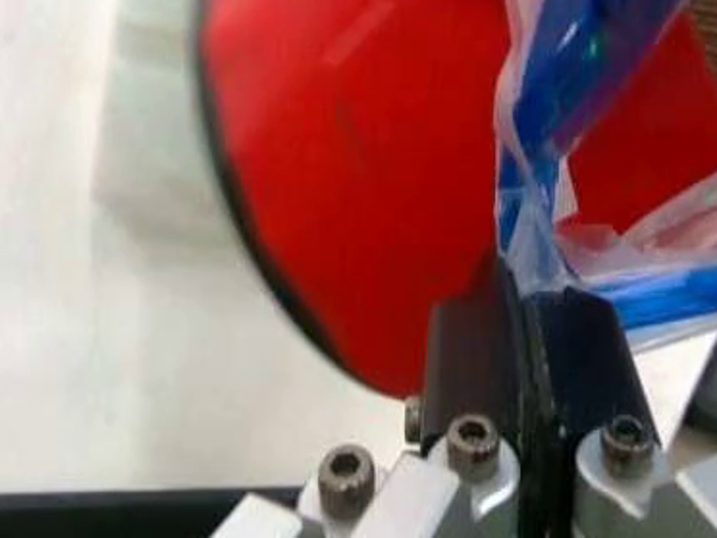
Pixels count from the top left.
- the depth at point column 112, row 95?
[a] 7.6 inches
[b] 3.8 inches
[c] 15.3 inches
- c
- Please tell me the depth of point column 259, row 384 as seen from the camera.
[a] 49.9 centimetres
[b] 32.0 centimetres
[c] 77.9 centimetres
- a
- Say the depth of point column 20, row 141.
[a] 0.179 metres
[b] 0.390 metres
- b
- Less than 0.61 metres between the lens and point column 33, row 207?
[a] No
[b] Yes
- b
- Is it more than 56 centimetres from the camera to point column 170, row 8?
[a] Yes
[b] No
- b
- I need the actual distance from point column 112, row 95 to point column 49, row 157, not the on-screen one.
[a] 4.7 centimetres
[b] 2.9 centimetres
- a
